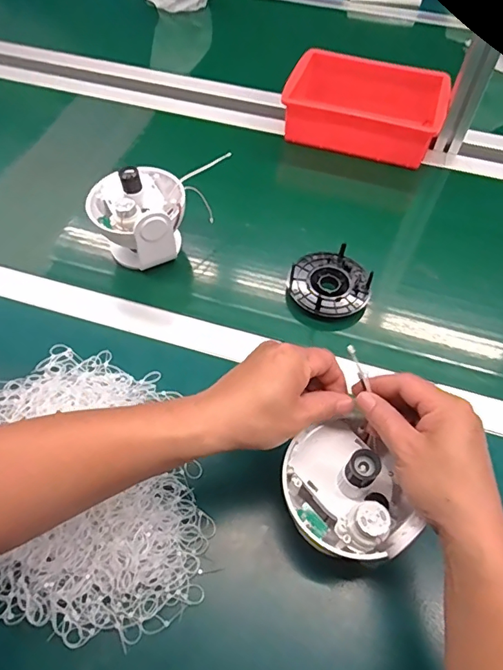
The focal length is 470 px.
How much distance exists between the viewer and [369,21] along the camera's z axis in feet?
3.60

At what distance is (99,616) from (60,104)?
791 mm

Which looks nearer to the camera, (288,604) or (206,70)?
(288,604)

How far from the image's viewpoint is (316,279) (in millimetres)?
592

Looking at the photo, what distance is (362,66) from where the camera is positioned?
788mm

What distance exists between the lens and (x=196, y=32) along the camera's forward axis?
109.0 centimetres

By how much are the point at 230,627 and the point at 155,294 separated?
39.1cm

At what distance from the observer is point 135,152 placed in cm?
74.6

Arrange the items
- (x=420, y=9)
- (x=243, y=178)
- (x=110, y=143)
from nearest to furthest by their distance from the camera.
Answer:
(x=110, y=143) → (x=243, y=178) → (x=420, y=9)

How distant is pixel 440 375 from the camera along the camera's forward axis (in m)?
0.54

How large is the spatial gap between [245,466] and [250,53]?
1035 mm

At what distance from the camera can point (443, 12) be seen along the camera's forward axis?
1055 millimetres

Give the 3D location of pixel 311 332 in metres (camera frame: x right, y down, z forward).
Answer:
(0.074, -0.003, 0.574)

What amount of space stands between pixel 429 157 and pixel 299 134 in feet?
0.70

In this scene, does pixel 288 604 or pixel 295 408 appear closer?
pixel 295 408

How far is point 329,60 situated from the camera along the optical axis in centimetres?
78.7

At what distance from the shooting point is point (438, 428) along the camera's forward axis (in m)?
0.33

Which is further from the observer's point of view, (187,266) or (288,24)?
(288,24)

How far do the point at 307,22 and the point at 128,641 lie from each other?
1.25 m

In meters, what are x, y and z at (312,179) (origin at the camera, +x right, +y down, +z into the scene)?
(0.107, -0.273, 0.821)

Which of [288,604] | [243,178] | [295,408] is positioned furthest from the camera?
[243,178]

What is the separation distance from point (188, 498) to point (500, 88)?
38.79 inches

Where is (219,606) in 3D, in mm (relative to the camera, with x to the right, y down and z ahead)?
(-27, 230, 394)
